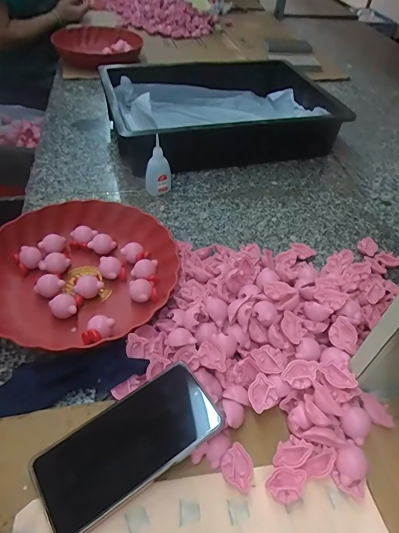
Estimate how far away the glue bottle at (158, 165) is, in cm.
62.0
